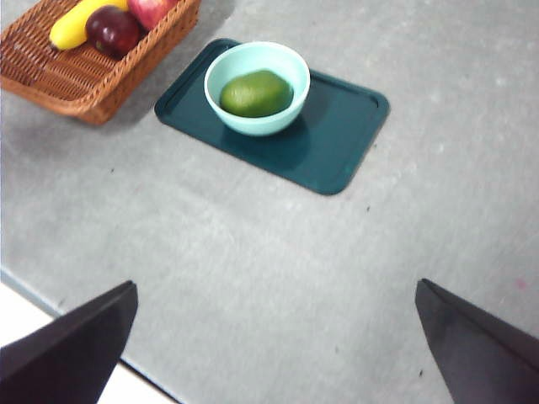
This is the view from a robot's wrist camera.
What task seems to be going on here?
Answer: Sorting or moving fruit between containers.
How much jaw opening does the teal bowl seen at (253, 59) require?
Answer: 4.6 in
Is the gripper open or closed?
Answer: The gripper is open.
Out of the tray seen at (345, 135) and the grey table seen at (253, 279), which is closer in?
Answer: the grey table
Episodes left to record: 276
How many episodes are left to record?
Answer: There are 276 episodes left to record.
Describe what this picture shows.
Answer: A robot gripper's view looks down on a grey tabletop with some items in a wicker basket and a bowl sitting on a dark tray.
